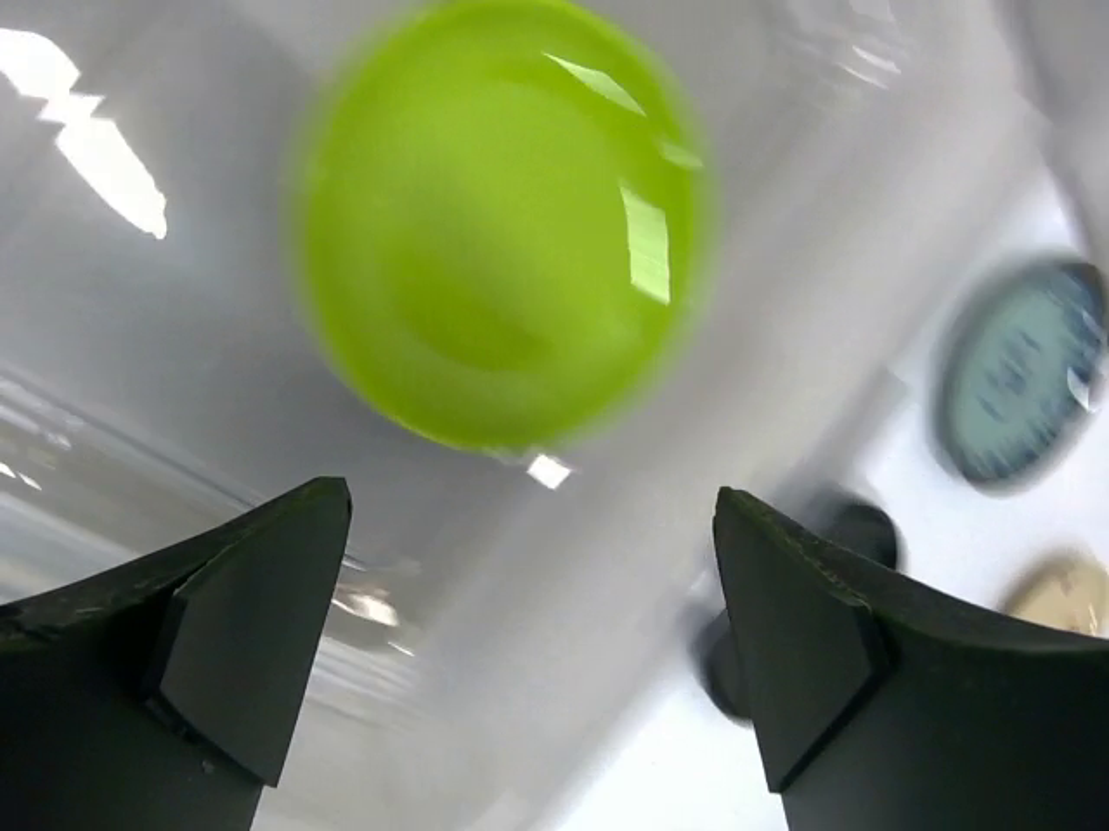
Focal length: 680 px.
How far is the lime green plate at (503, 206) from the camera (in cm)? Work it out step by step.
True size ~ 15.1 cm
Edge pixels: (300, 225), (702, 225)
Size in the image = 702 - 300 = 402 px
Depth = focal length * true size / size in the image = 680 * 15.1 / 402 = 25.5 cm
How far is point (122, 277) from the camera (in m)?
0.21
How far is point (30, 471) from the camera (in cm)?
21.6
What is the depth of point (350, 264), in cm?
22.5
